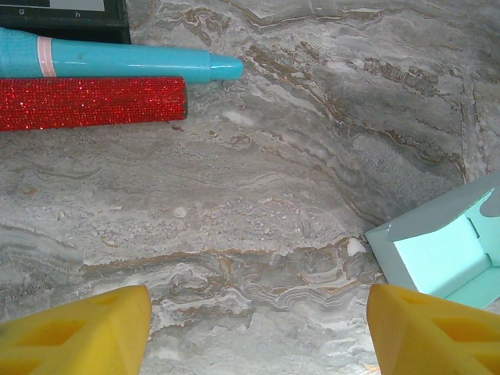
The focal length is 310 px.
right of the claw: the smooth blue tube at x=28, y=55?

Nope

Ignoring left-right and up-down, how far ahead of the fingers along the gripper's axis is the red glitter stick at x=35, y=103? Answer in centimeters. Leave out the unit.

16.6

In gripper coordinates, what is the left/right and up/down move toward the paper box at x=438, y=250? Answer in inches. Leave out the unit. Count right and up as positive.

(8.1, -5.5)

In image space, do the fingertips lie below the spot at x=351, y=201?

Yep

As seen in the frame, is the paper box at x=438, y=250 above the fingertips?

Yep

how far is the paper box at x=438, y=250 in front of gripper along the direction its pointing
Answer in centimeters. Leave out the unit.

21.3

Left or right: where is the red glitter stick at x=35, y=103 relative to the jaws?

left

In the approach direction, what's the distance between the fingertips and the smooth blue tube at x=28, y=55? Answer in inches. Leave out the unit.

7.4

